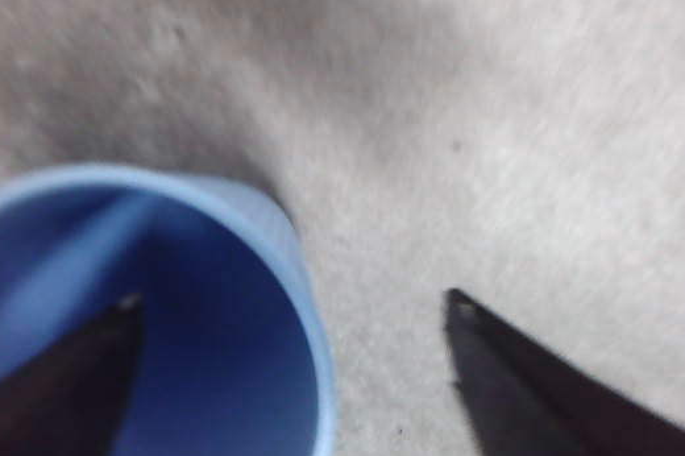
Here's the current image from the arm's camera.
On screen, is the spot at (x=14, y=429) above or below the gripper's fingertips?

below

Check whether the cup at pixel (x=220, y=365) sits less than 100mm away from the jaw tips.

yes

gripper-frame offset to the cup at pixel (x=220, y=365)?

22mm to the left, then 41mm down, then 34mm forward

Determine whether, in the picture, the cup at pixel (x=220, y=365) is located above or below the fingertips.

below

